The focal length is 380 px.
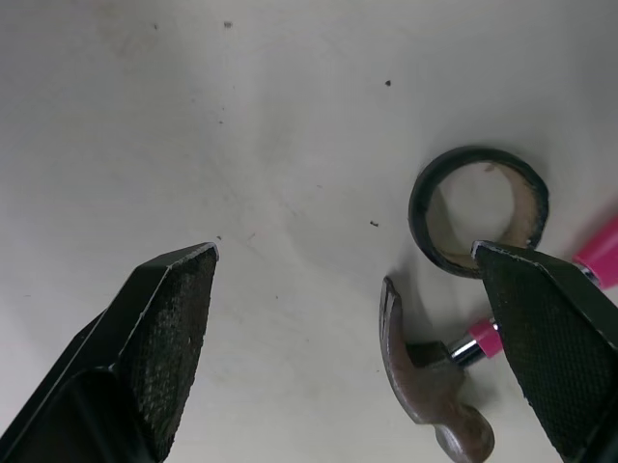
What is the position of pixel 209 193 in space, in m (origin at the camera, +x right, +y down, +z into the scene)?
(-0.032, -0.012, 0.122)

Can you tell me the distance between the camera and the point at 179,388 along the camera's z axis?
0.243 ft

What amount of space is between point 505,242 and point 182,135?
0.357ft

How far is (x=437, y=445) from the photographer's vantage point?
14.9 centimetres

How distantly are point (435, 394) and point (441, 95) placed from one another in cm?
9.8

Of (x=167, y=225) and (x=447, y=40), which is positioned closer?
(x=447, y=40)

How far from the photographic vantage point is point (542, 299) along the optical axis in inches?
2.83

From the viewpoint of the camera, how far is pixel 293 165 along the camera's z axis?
0.118 m

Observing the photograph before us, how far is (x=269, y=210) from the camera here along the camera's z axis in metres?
0.123

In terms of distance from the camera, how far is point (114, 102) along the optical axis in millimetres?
114

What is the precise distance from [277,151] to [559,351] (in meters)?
0.087

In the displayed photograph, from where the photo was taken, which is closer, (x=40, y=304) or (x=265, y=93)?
(x=265, y=93)

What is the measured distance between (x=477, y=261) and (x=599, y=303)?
0.123 ft

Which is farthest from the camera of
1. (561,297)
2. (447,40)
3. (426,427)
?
(426,427)

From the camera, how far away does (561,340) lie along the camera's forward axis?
2.61 inches

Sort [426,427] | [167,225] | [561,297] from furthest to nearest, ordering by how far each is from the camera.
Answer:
[426,427]
[167,225]
[561,297]

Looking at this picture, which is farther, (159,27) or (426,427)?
(426,427)

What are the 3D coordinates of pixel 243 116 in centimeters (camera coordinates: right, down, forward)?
(-2.0, -3.4, 11.4)

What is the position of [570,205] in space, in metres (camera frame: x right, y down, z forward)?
(0.081, -0.008, 0.117)

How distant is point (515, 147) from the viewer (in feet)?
0.370

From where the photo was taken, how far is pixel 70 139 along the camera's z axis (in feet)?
0.385

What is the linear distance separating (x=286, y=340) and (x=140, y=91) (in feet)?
0.312
